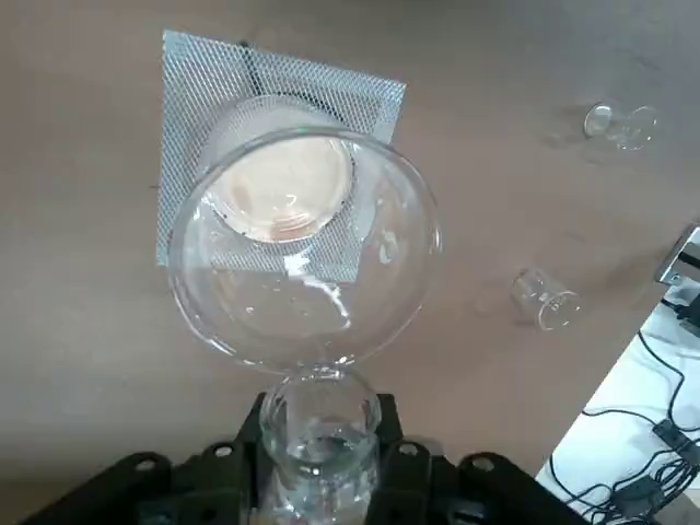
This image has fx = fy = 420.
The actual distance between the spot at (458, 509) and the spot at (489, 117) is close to 0.37 m.
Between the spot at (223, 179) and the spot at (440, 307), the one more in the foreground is the spot at (223, 179).
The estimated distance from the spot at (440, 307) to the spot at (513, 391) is 0.21 m.
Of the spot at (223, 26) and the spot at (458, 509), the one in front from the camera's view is the spot at (458, 509).
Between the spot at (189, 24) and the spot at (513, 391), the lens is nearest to the spot at (189, 24).
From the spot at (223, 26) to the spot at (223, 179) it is 0.15 m.
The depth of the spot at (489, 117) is 0.40 m.
